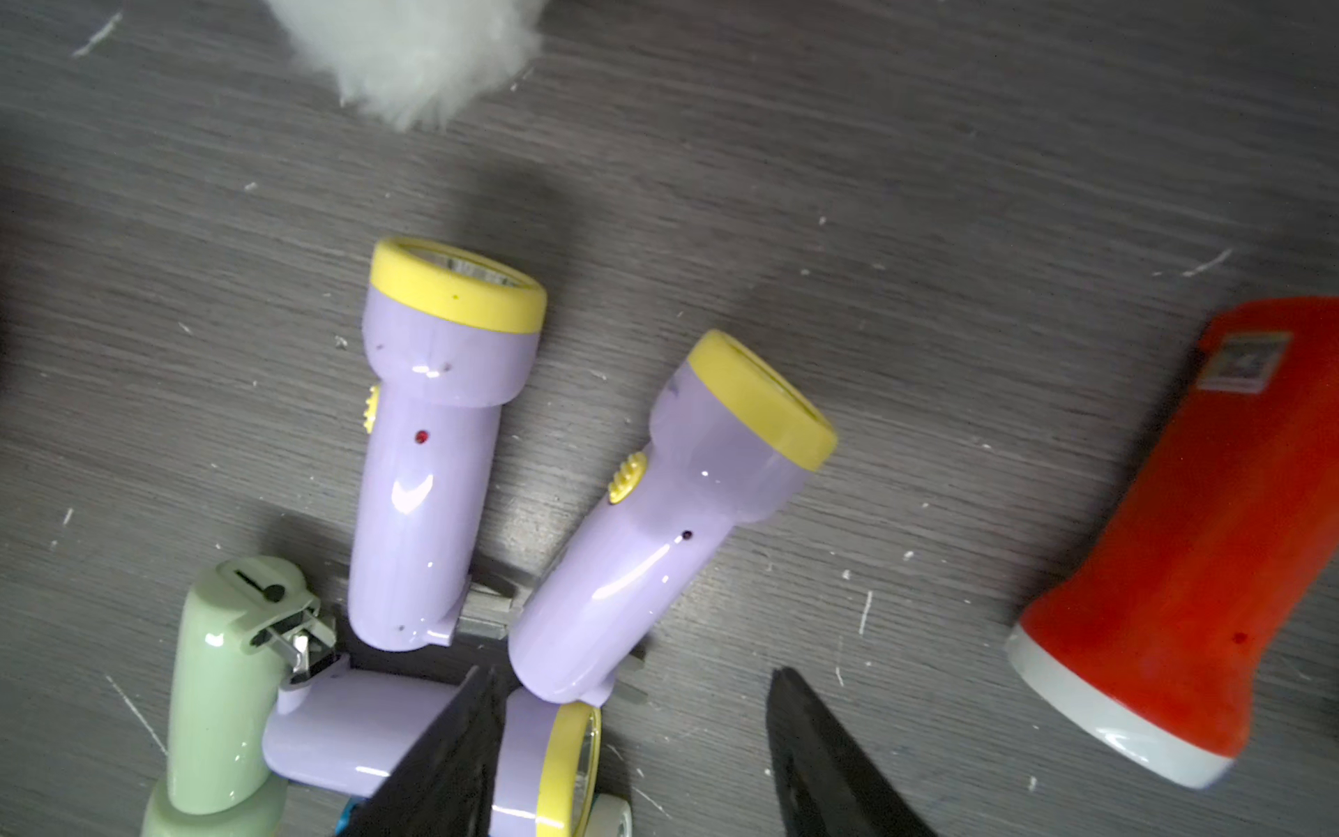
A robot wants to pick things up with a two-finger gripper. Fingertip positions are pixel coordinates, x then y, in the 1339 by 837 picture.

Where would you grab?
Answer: [[348, 405], [561, 478]]

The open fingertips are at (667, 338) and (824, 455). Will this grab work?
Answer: No

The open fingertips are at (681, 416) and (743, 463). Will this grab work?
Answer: No

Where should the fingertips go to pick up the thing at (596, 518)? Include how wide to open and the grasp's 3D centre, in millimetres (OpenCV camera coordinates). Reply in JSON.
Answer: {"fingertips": [[580, 460], [715, 568]], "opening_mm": 57, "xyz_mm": [1, 29, 158]}

